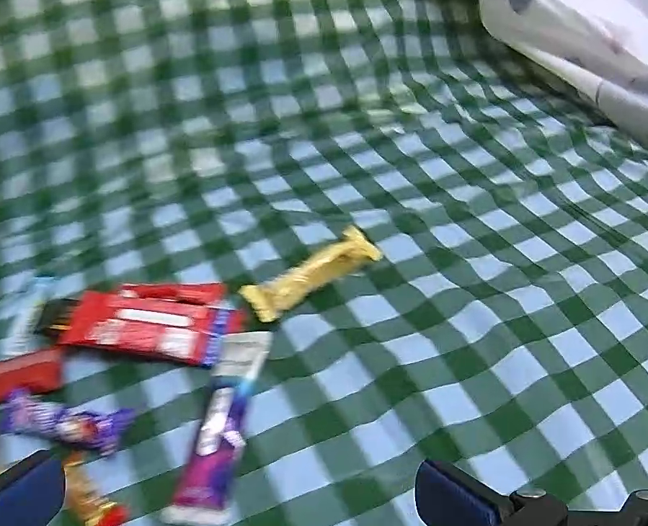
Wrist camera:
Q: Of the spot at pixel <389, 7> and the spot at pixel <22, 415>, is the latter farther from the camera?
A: No.
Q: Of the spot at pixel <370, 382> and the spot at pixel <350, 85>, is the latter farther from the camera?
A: Yes.
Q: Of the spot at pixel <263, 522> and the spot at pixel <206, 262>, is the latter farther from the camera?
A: Yes.
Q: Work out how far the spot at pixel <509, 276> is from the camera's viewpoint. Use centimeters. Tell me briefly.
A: Close to 45.2 cm.
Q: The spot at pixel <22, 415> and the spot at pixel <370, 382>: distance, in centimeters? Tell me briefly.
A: Somewhere around 25.9 cm.
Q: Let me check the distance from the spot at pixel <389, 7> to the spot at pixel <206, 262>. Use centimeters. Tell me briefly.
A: Approximately 51.2 cm.
